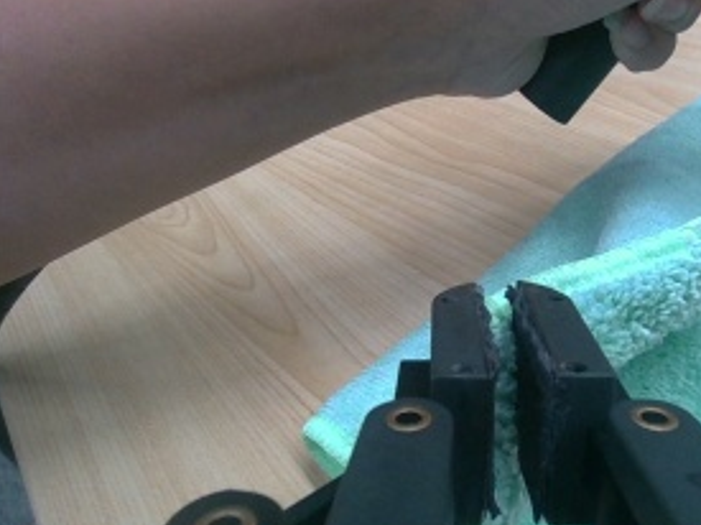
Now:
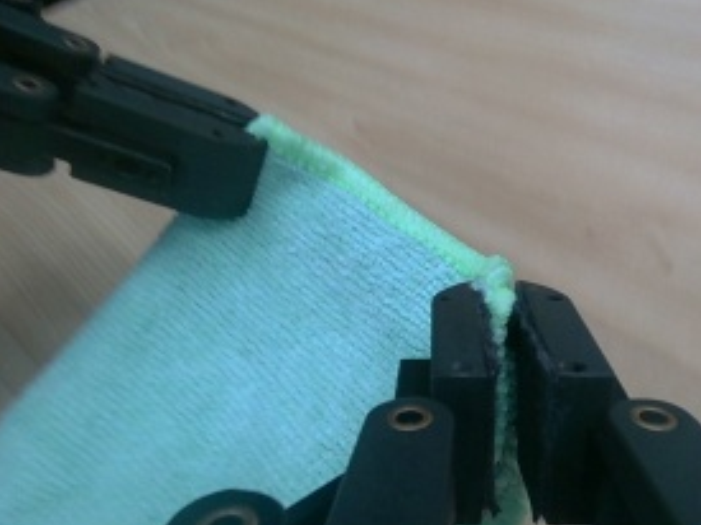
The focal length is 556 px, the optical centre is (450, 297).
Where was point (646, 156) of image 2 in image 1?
out of view
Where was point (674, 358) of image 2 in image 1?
out of view
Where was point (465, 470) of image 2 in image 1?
on the gripper
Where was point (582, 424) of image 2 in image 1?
on the gripper
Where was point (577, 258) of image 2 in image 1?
out of view
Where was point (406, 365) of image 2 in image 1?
on the gripper
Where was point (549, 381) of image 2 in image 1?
on the gripper
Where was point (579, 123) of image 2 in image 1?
out of view
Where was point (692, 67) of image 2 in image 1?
out of view
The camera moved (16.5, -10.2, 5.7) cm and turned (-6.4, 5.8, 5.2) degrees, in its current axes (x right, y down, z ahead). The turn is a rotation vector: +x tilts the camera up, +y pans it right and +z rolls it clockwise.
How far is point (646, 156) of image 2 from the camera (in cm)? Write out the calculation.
Same point in image 1: out of view, so can't triangulate
Depth: about 21.4 cm
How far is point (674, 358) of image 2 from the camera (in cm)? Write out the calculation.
Same point in image 1: out of view, so can't triangulate
Depth: about 15.9 cm
